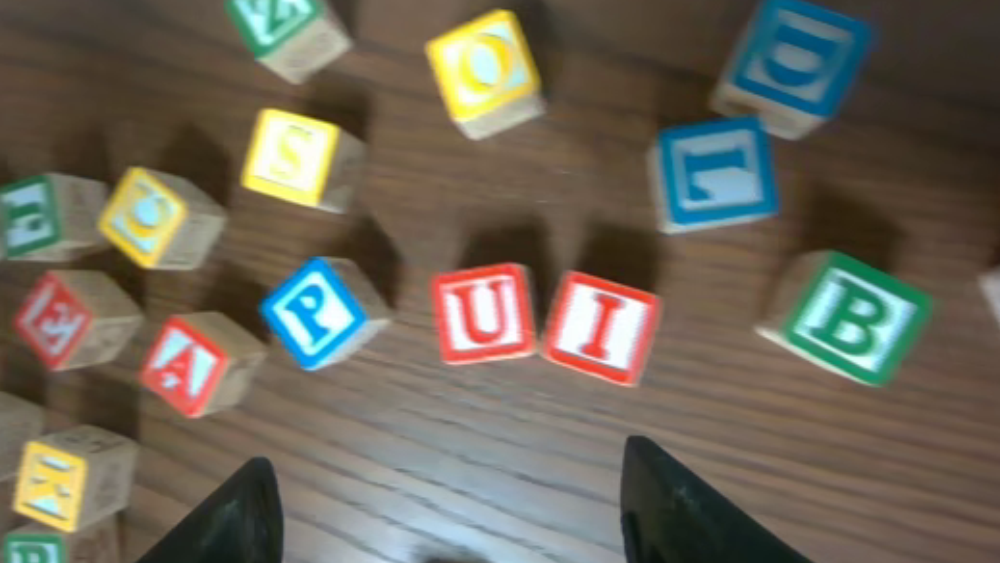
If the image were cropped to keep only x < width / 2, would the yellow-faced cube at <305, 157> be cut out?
No.
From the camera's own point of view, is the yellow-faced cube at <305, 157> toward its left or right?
Left.
